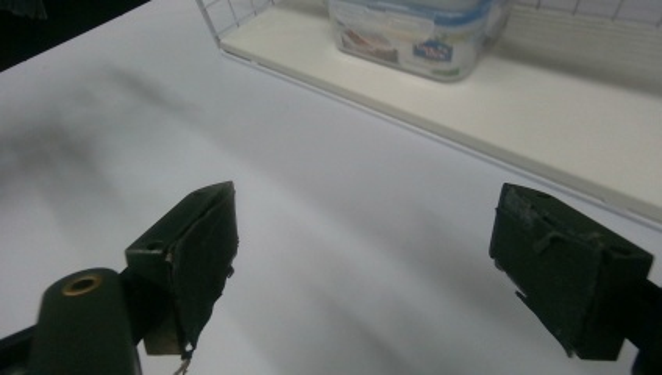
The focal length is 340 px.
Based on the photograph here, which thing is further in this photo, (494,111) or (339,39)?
(339,39)

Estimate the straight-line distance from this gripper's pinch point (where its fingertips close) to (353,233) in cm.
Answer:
7.8

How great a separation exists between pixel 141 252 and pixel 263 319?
0.382ft

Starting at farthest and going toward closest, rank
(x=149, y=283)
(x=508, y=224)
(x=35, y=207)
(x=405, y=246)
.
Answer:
(x=35, y=207) → (x=405, y=246) → (x=508, y=224) → (x=149, y=283)

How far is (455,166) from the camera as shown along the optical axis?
20.5 cm

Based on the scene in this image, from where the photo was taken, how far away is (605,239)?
6.6cm

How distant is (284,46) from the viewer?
0.990 feet

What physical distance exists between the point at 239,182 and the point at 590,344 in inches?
7.83

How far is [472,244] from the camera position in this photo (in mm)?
172

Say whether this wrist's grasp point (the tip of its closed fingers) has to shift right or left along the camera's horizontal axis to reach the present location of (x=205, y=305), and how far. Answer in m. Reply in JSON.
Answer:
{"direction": "left", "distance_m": 0.037}

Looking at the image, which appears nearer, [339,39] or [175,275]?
[175,275]

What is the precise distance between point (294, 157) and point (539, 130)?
0.15 metres

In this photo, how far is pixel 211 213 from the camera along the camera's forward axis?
0.08m

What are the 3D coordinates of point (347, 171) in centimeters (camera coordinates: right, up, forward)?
(1.1, 1.0, 21.7)

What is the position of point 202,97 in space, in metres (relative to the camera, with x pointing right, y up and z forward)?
(-0.113, 0.079, 0.299)

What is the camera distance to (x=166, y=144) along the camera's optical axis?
0.870 ft

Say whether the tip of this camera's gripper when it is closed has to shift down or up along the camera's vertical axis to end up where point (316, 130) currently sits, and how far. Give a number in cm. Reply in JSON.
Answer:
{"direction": "up", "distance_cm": 4.8}

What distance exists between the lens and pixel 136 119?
0.29 meters

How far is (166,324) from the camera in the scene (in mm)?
66

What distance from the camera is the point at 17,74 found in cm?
39.0

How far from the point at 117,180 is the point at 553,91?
303 millimetres

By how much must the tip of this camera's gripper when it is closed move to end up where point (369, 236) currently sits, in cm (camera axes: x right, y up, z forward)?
(1.2, -2.0, 7.3)

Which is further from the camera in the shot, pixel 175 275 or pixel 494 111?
pixel 494 111

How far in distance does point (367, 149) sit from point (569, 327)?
16.6cm

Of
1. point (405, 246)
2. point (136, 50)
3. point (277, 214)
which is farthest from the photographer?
point (136, 50)

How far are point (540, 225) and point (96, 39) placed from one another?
0.52 metres

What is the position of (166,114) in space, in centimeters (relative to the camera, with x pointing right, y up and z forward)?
(-14.2, 6.2, 29.2)
